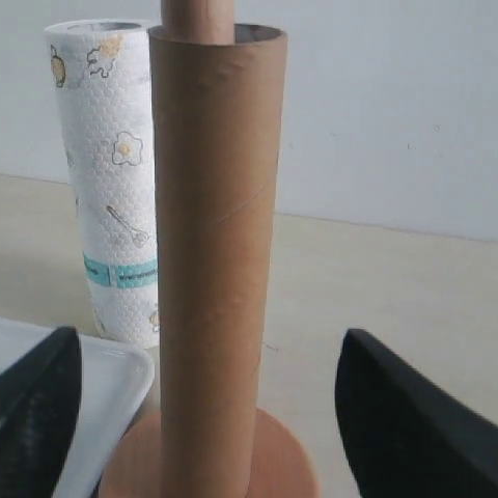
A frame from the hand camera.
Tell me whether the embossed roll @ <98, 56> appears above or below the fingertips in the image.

In the image, the embossed roll @ <98, 56> is above the fingertips.

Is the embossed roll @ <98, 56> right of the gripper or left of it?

Looks like left.

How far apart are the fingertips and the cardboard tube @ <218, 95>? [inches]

It measures 4 in.

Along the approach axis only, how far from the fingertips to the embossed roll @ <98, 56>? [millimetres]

233 mm.

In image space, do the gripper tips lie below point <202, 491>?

No.

